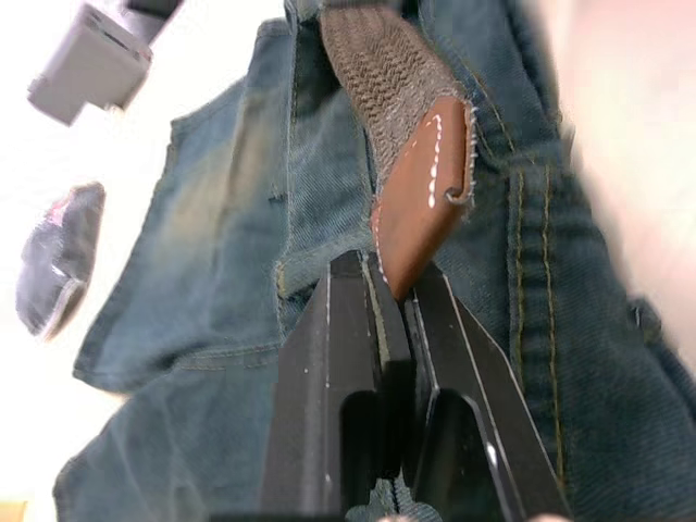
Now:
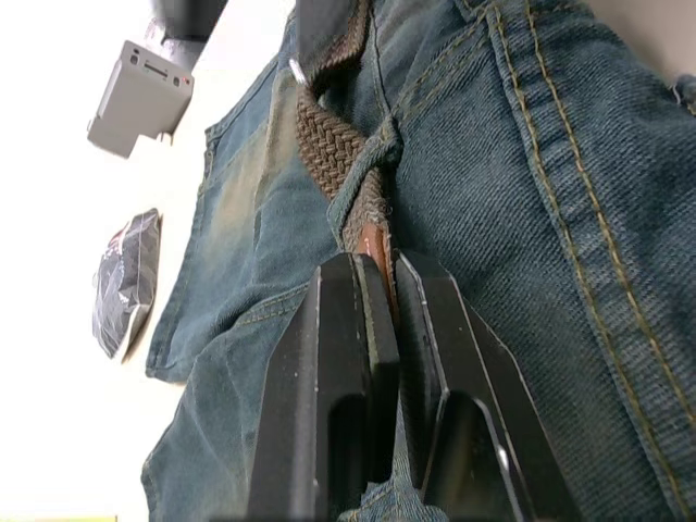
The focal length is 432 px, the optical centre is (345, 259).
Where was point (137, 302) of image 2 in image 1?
[72, 277]
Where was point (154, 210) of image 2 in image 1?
[98, 185]
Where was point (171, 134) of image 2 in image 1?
[121, 107]
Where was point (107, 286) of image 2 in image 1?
[40, 258]
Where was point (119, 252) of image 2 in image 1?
[57, 225]
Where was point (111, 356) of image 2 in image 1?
[35, 332]
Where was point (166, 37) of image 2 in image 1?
[127, 6]
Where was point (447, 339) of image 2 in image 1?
on the gripper
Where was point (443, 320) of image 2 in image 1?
on the gripper
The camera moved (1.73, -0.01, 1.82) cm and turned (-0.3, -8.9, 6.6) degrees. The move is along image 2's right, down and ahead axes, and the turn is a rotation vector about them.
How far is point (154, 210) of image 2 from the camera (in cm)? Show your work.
Same point in image 1: (98, 185)
Lens distortion: small
Without the rotation = (98, 185) rotated by (0.3, 8.9, -6.6) degrees = (174, 211)
Disparity in x = 174 - 154 = 20 px
Pixels from centre = 174 - 345 = -171 px
Depth = (focal length * move right - pixels from centre * move ahead) / disparity = (432 * 1.73 - (-171) * 1.82) / 20 = (747.36 - (-311.22)) / 20 = 1058.58 / 20 = 52.9 cm
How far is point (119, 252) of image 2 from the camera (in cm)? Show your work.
Same point in image 1: (57, 225)
Lens distortion: small
Without the rotation = (57, 225) rotated by (0.3, 8.9, -6.6) degrees = (143, 253)
Disparity in x = 143 - 119 = 24 px
Pixels from centre = 143 - 345 = -202 px
Depth = (focal length * move right - pixels from centre * move ahead) / disparity = (432 * 1.73 - (-202) * 1.82) / 24 = (747.36 - (-367.64)) / 24 = 1115 / 24 = 46.5 cm
